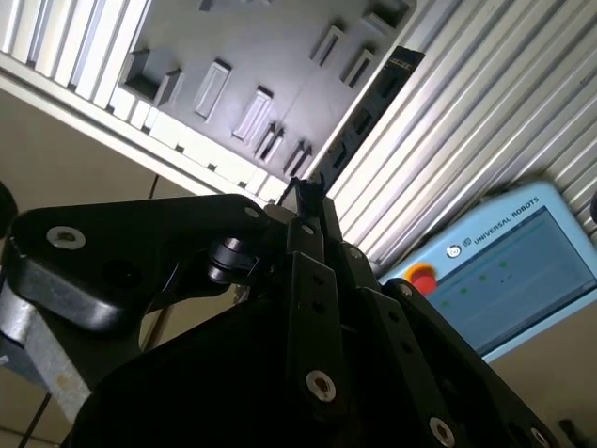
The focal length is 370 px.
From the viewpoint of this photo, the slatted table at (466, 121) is 39.2 centimetres away.
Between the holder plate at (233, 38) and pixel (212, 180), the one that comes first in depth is the holder plate at (233, 38).
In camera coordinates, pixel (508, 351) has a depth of 51.2 centimetres.
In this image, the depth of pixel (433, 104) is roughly 38.4 centimetres.
